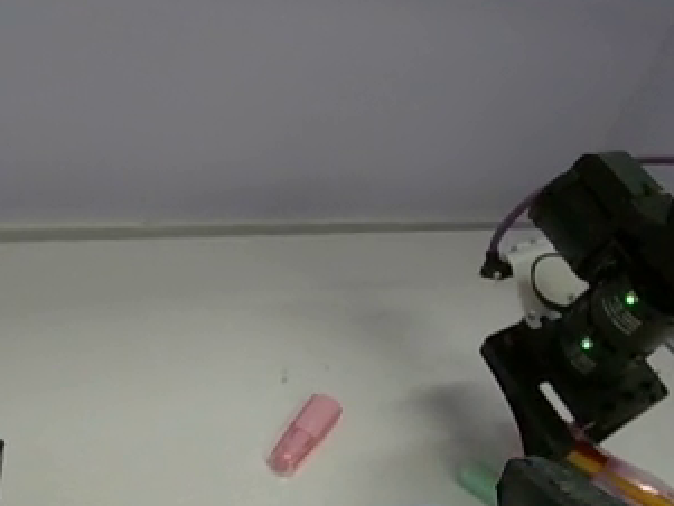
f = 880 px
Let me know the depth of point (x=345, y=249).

Estimated at 88.3 centimeters.

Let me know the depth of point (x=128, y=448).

Estimated at 57.6 centimeters.

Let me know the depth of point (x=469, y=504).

Estimated at 64.0 centimeters.

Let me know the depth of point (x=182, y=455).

Estimated at 58.8 centimeters.

